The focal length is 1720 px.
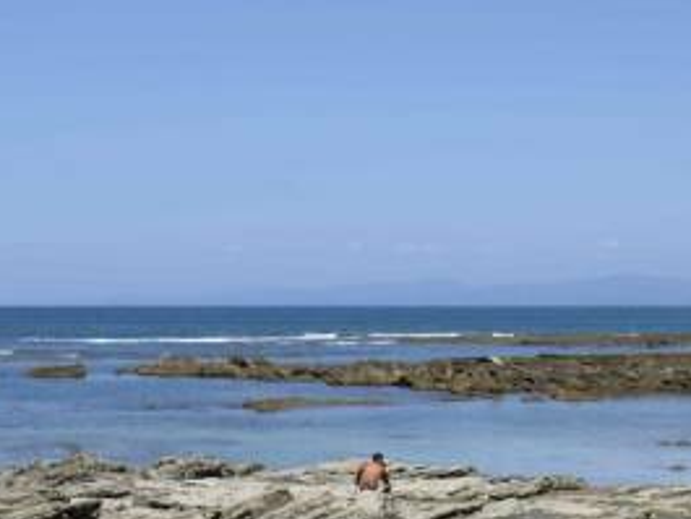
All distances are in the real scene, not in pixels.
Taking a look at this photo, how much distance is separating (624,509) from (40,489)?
969 centimetres

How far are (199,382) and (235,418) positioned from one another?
21.1m

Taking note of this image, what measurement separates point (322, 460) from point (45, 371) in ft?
137

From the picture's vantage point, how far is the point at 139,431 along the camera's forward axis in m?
44.8

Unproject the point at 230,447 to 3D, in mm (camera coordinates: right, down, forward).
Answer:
(-2619, 4316, 39724)

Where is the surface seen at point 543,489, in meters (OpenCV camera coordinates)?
(3.10, 3.61, 26.71)

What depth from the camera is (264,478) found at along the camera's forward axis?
29722 mm

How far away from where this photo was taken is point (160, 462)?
109ft

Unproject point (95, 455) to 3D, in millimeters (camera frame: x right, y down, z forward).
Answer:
(-5432, 4281, 38077)

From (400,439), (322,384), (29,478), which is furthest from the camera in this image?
(322,384)

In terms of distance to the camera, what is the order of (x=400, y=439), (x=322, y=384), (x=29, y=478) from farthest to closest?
(x=322, y=384)
(x=400, y=439)
(x=29, y=478)

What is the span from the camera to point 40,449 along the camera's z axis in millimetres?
39932

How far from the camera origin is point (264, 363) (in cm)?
7618

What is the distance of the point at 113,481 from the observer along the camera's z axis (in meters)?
29.1

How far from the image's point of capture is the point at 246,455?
123 ft

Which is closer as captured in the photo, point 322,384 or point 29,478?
point 29,478

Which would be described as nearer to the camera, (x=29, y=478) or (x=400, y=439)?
(x=29, y=478)

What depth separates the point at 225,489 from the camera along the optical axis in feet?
88.1

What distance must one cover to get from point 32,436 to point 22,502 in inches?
787

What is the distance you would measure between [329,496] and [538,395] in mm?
34324

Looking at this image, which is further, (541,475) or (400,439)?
(400,439)

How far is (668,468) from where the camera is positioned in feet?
110

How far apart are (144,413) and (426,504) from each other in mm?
27598
